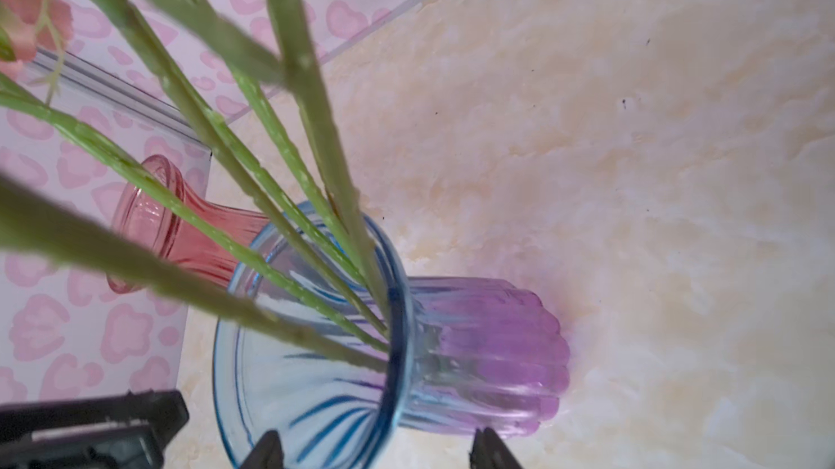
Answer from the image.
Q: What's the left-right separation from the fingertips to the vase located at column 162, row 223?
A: 5.5 inches left
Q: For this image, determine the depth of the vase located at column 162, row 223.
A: 9.9 inches
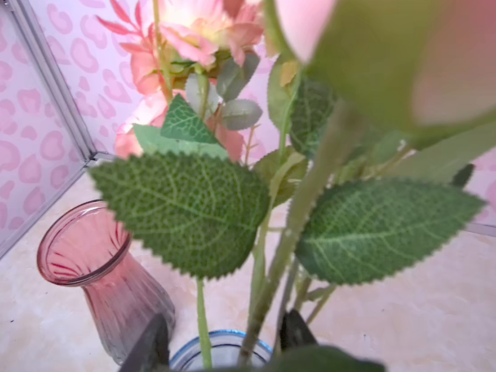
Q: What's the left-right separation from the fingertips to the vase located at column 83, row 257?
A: 6.1 inches left
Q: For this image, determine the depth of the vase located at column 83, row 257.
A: 13.5 inches
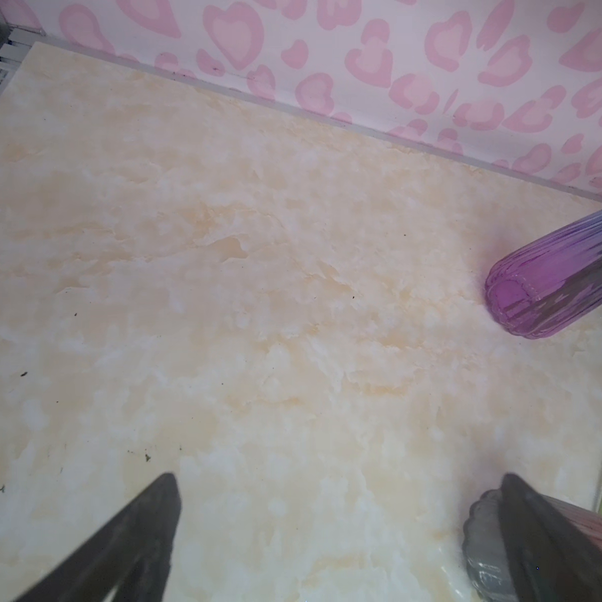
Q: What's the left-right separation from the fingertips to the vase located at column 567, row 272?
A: 9.8 inches right
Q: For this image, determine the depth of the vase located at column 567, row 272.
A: 14.0 inches
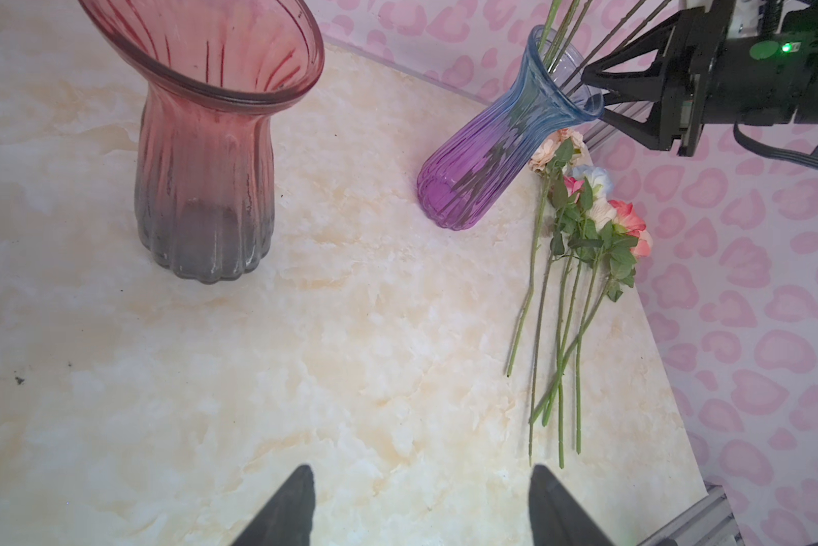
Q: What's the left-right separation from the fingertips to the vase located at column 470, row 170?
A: 2.7 inches right
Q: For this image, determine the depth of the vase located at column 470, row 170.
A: 16.4 inches
